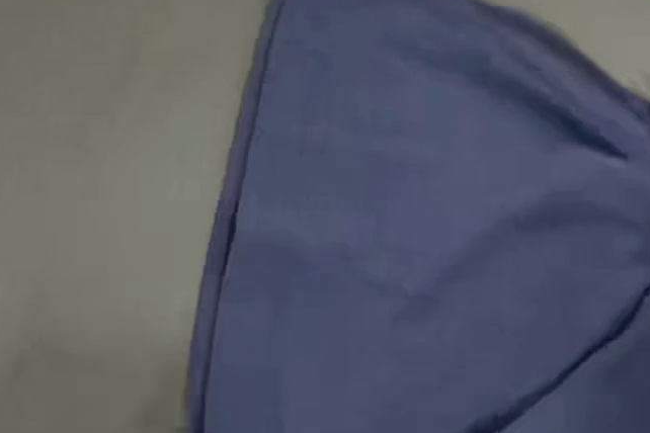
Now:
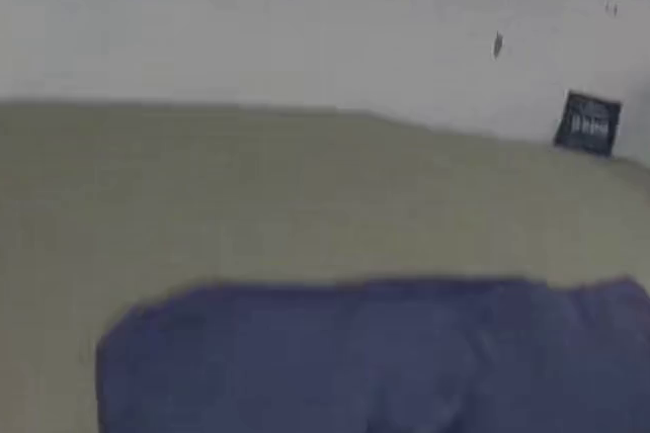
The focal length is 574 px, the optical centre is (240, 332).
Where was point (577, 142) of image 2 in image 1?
out of view
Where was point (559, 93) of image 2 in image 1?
out of view
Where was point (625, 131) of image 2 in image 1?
out of view
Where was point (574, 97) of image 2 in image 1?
out of view
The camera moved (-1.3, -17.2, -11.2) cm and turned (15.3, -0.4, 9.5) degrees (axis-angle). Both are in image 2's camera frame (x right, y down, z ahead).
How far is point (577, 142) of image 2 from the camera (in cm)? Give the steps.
Match in image 1: out of view, so can't triangulate
Depth by eye: about 117.3 cm
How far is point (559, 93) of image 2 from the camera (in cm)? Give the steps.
Match in image 1: out of view, so can't triangulate
Depth by eye: about 109.6 cm
